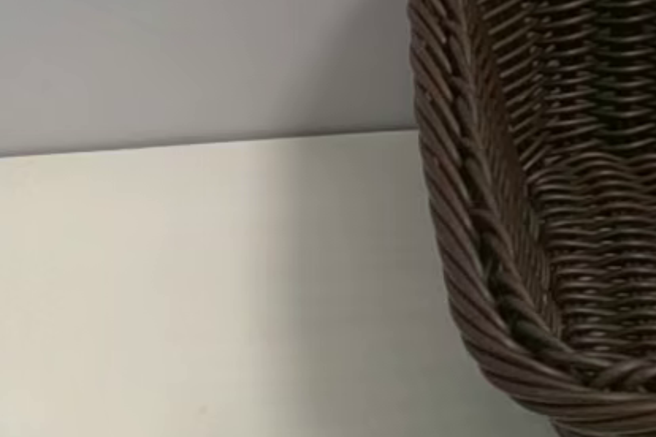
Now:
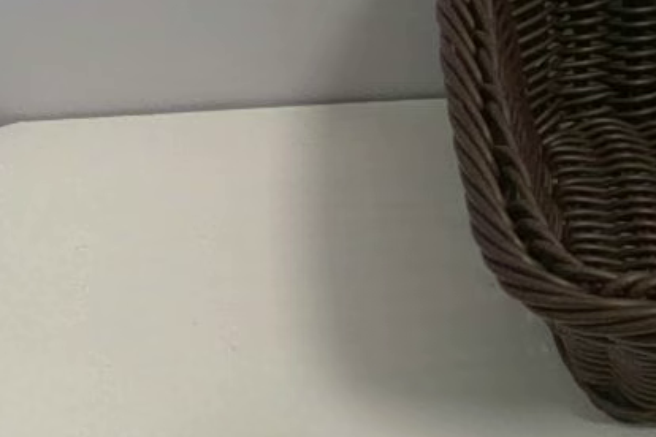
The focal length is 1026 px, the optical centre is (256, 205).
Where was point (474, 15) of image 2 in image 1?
[451, 58]
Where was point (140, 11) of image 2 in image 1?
[99, 45]
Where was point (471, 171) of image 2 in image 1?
[449, 241]
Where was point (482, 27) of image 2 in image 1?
[460, 72]
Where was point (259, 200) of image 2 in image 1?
[229, 244]
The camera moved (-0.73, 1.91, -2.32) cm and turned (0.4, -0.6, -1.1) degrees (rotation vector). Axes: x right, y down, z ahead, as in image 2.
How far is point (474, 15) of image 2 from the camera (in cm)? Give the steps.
In image 1: (451, 58)
Lens distortion: small
Corrected for the turn = (451, 58) rotated by (-0.4, 0.6, 1.1) degrees = (465, 69)
Parallax in y = 69 - 15 = 54 px
Pixels from centre = 69 - 205 = -136 px
Depth = (focal length · move down - pixels from centre · move ahead) / parallax = (1026 · 1.91 - (-136) · (-2.32)) / 54 = (1959.66 - 315.52) / 54 = 1644.14 / 54 = 30.4 cm
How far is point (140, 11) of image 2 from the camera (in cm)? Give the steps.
In image 1: (99, 45)
Lens distortion: small
Corrected for the turn = (99, 45) rotated by (-0.4, 0.6, 1.1) degrees = (113, 50)
Parallax in y = 50 - 11 = 39 px
Pixels from centre = 50 - 205 = -155 px
Depth = (focal length · move down - pixels from centre · move ahead) / parallax = (1026 · 1.91 - (-155) · (-2.32)) / 39 = (1959.66 - 359.6) / 39 = 1600.06 / 39 = 41.0 cm
